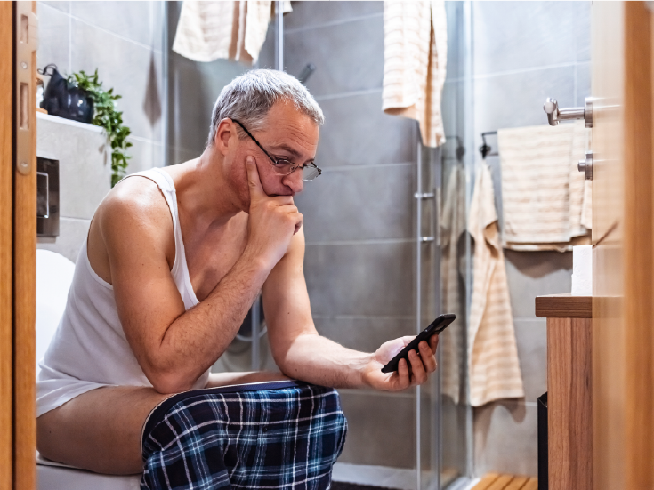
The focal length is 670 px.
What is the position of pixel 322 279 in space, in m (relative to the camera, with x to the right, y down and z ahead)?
(-0.02, 0.13, 2.42)

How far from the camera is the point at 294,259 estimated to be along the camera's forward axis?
1.43 m

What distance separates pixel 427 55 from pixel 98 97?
1.03 m

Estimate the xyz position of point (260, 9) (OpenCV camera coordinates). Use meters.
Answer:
(-0.22, -0.78, 2.19)

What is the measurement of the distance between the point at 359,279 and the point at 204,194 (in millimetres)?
1141

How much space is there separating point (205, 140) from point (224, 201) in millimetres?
1054

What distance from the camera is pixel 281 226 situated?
48.4 inches

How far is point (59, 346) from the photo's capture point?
1.24 m

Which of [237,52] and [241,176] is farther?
[237,52]

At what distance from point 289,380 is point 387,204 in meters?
1.28

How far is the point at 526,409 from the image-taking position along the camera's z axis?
8.05ft

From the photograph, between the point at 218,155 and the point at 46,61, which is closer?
the point at 218,155

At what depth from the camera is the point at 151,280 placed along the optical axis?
3.56 feet

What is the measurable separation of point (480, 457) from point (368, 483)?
47 centimetres

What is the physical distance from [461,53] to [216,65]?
0.91 meters

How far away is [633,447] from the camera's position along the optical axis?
20 cm

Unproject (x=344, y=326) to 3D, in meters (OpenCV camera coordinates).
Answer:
(0.06, 0.29, 2.39)

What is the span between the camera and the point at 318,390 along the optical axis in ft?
3.85

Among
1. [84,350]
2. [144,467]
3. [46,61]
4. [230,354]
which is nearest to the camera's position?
[144,467]

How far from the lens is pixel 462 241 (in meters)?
2.53

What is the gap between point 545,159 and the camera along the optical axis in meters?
2.42

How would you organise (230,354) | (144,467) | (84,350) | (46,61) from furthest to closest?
(230,354) → (46,61) → (84,350) → (144,467)

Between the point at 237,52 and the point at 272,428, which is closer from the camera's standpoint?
the point at 272,428
